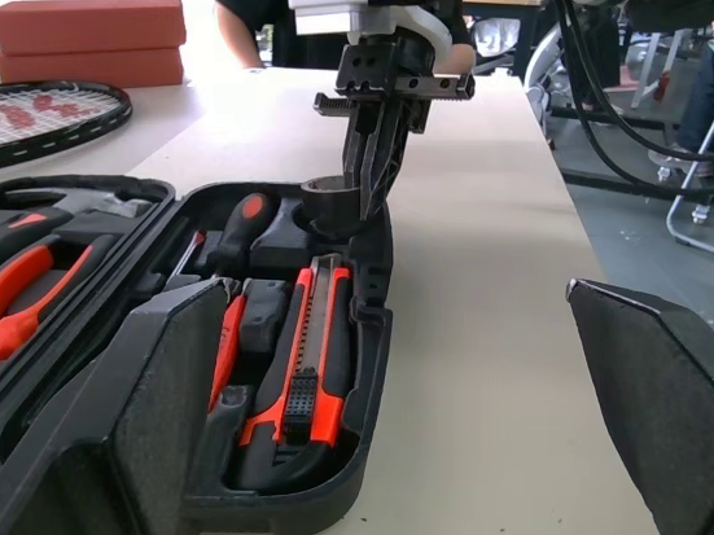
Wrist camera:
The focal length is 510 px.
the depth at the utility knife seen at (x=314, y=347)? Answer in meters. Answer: 0.230 meters
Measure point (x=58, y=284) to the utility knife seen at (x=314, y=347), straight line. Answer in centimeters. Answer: 13.6 centimeters
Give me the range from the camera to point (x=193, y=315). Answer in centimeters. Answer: 8.4 centimeters
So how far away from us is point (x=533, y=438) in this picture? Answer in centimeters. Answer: 21.0 centimeters
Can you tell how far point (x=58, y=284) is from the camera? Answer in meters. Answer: 0.255 meters
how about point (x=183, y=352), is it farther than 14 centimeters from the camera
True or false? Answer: false
